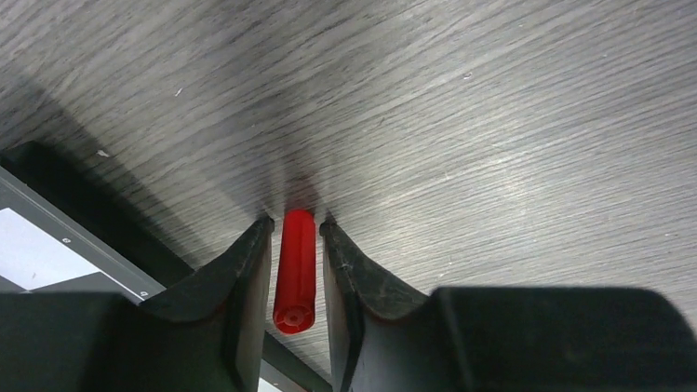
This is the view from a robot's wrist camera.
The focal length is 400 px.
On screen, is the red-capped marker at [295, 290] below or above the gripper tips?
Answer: below
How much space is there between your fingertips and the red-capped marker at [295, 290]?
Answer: around 3.6 cm
